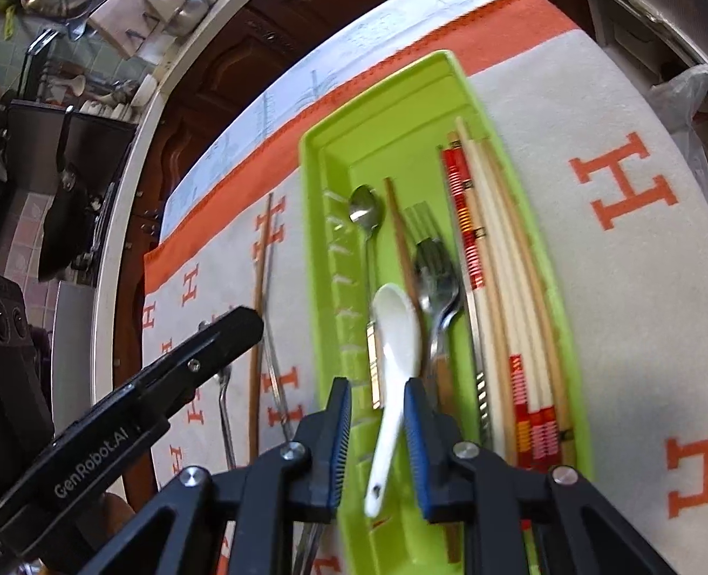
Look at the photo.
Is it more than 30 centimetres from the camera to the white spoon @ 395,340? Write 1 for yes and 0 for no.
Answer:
0
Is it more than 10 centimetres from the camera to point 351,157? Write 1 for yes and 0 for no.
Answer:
1
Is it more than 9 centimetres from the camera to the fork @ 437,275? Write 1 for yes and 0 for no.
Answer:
1
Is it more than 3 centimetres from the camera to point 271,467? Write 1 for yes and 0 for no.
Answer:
1
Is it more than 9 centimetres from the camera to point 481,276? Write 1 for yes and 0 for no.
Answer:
1
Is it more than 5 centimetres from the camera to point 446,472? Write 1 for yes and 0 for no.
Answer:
1
